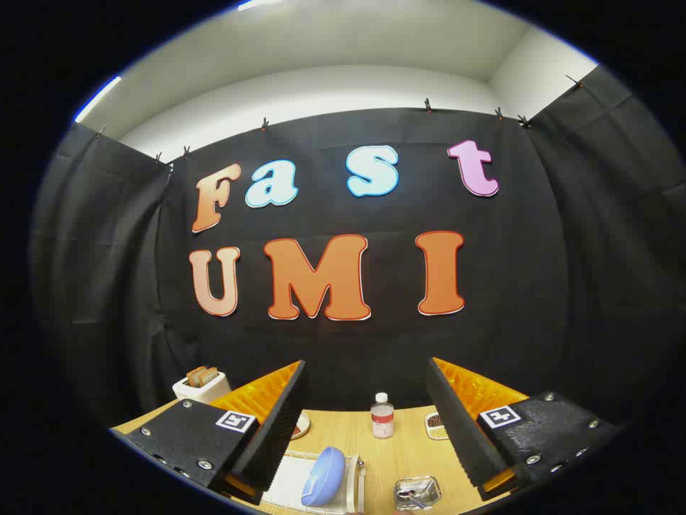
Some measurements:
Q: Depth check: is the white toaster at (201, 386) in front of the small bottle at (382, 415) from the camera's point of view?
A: no
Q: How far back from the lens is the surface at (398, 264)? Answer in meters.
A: 0.686 m
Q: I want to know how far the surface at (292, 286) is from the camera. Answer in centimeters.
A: 72.4 cm
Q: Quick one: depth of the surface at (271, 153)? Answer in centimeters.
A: 83.4 cm
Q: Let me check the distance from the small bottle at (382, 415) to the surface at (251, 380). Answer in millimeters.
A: 534 mm
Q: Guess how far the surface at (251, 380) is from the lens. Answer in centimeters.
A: 70.5 cm
